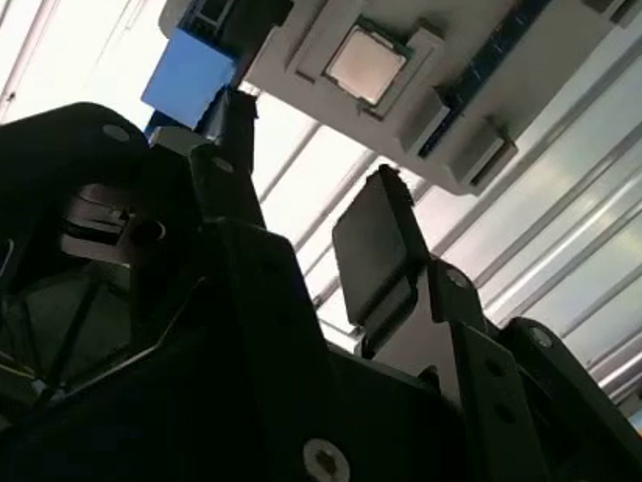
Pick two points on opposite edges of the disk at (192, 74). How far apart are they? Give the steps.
Actual size ≈ 2.5 cm
Edges: (171, 117), (207, 44)
Size in the image = √((207 - 171)² + (117 - 44)²) = 81 px
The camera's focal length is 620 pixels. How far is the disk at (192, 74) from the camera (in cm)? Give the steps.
Distance from the camera = focal length · actual size / size in the image = 620 · 2.5 / 81 = 19.1 cm
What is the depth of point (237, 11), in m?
0.176
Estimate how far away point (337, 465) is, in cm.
6.8
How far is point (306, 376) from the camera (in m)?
0.076
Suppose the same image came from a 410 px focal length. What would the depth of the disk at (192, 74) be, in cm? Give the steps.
Distance from the camera = focal length · actual size / size in the image = 410 · 2.5 / 81 = 12.7 cm
